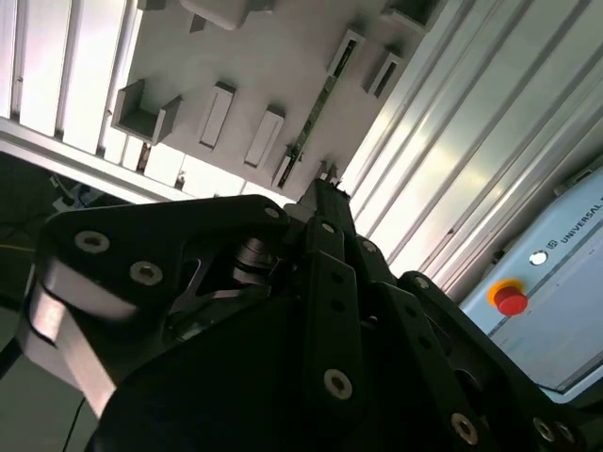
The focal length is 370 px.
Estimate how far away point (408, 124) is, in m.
0.339
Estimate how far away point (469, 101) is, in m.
0.327
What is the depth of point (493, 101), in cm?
32.6
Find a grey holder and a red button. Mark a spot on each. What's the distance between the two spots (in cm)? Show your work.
Grey holder: at (152, 127), depth ≈ 31.6 cm
Red button: at (510, 300), depth ≈ 36.7 cm
Offset across the image ≈ 37.0 cm
Depth offset = 36.7 - 31.6 = 5.1 cm
Total distance = √(offset across the image² + depth offset²) = √(37.0² + 5.1²) = 37.3 cm
